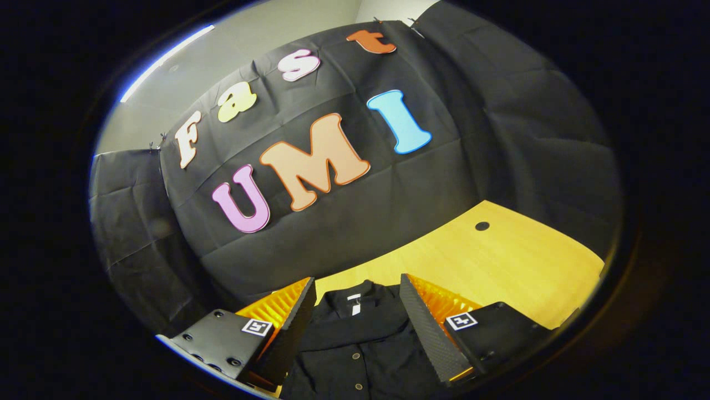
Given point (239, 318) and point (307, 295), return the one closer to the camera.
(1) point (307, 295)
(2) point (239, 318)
2
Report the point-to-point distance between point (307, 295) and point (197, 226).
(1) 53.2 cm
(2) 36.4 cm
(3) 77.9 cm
3
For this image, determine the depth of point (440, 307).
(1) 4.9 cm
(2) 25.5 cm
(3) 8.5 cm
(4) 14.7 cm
3
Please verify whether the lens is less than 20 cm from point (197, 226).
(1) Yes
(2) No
2
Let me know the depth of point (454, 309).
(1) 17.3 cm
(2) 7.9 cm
2
